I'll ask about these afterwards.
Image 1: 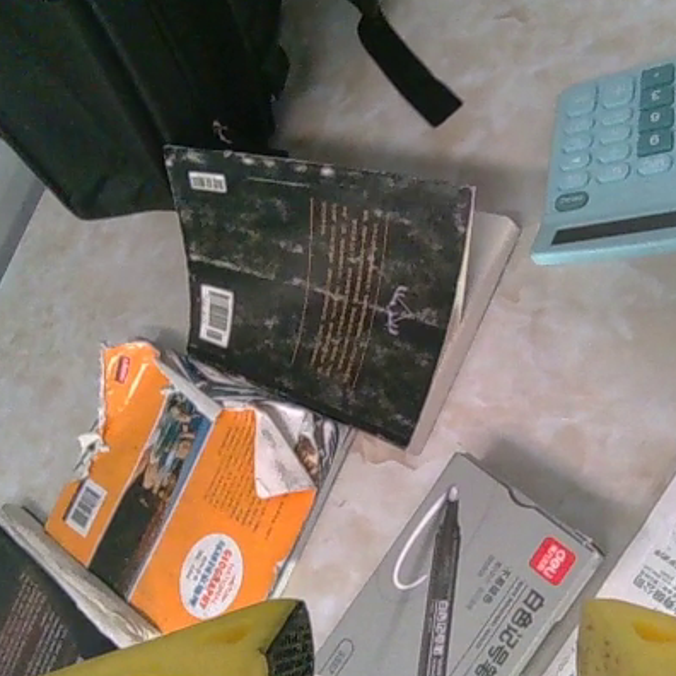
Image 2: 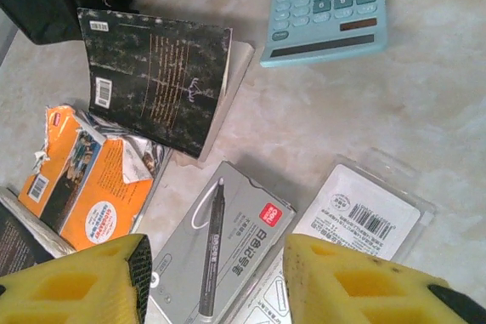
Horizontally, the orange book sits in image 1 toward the left.
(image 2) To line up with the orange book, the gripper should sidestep left.
